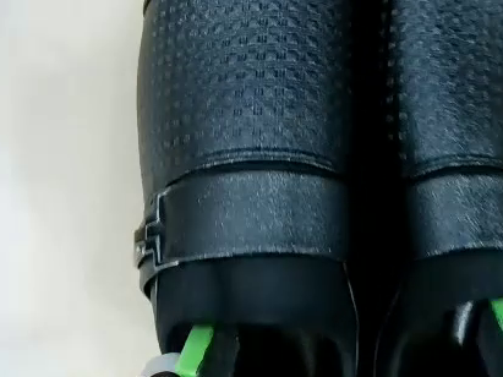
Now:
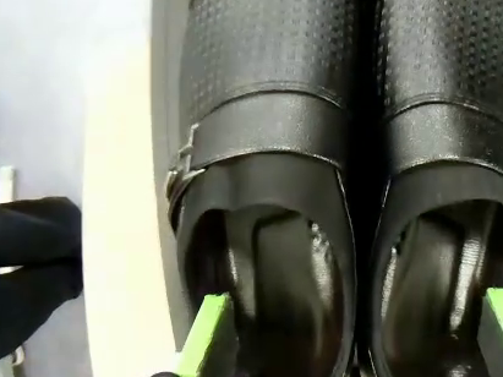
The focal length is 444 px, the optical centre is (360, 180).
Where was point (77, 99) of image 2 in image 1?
out of view
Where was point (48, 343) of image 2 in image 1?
out of view
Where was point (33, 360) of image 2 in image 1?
out of view
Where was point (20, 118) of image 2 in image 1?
out of view
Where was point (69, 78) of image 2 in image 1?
out of view
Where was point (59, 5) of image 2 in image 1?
out of view
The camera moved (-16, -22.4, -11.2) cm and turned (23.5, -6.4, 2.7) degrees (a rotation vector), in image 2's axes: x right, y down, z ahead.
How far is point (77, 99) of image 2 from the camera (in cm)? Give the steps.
Same point in image 1: out of view, so can't triangulate
Depth ≈ 113.3 cm
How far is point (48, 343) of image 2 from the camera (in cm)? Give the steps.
Same point in image 1: out of view, so can't triangulate
Depth ≈ 112.2 cm
